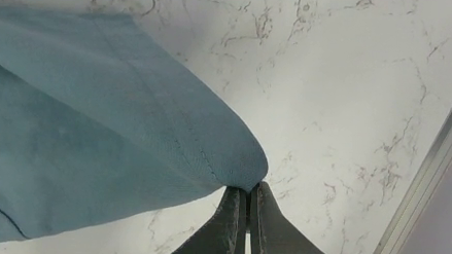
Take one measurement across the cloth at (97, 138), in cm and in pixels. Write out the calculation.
Actual span ≈ 12.4 cm
Endpoints: (97, 14), (97, 223)
Span in the image = 223 − 14 = 209 px
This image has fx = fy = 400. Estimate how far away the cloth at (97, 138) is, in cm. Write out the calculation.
Distance = focal length × actual span / span in the image = 400 × 12.4 / 209 = 23.7 cm
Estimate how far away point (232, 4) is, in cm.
26.1
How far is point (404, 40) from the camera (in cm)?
29.8
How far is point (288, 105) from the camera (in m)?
0.297
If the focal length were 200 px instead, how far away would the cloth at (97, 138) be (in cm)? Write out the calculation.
Distance = focal length × actual span / span in the image = 200 × 12.4 / 209 = 11.9 cm
